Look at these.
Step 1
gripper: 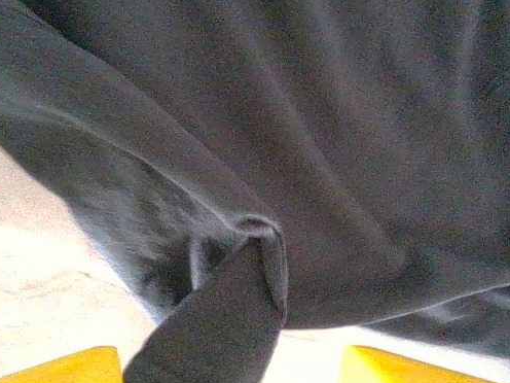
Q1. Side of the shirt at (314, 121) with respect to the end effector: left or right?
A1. For the shirt at (314, 121), it's right.

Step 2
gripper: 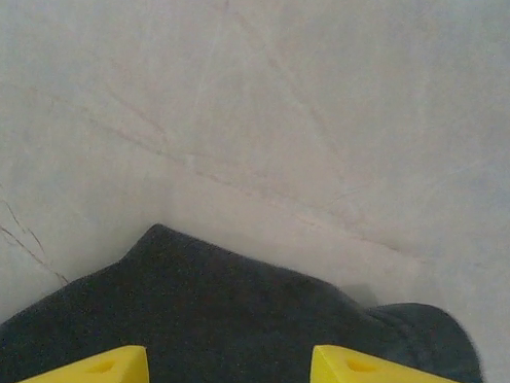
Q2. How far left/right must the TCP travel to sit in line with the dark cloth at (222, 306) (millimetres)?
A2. Around 2 millimeters left.

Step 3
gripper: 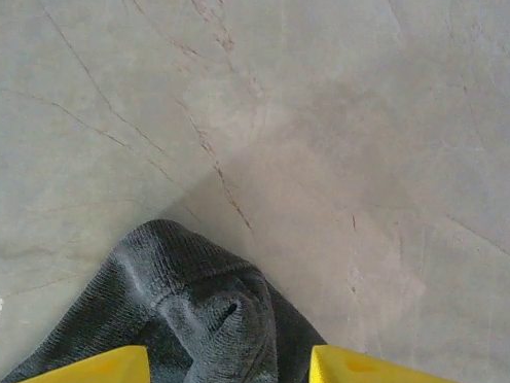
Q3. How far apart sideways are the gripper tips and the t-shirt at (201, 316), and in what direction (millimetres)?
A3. About 8 millimeters left.

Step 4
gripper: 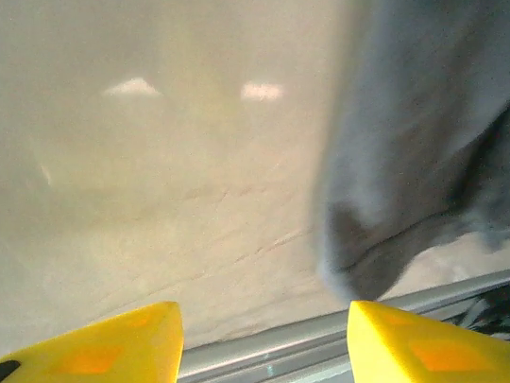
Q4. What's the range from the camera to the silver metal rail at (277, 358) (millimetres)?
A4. The camera is 219 millimeters from the silver metal rail at (277, 358).

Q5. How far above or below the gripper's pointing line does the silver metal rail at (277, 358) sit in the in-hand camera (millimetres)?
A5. I'd say 119 millimeters down.

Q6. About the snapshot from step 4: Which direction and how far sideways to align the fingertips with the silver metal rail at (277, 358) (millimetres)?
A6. Maybe 8 millimeters right.

